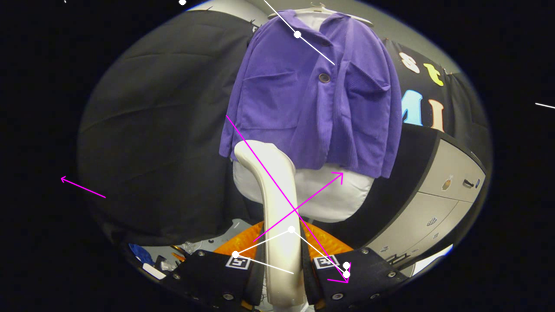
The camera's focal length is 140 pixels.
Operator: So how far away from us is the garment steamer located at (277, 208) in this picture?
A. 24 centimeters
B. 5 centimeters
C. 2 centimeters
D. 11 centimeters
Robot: D
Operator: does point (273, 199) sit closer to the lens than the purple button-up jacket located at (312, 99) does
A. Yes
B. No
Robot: A
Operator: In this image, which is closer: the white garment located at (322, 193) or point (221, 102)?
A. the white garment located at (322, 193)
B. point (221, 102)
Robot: A
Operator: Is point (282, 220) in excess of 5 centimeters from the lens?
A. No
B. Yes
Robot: B
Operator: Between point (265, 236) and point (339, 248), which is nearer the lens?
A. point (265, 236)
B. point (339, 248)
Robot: B
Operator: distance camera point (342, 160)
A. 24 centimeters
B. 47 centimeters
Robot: A
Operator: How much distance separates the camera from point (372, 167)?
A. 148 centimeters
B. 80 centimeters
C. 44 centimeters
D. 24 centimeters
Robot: D
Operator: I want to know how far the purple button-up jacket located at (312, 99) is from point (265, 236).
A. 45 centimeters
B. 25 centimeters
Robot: B
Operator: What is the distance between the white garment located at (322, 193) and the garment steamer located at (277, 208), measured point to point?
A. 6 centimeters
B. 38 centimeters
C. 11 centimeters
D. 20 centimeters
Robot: D
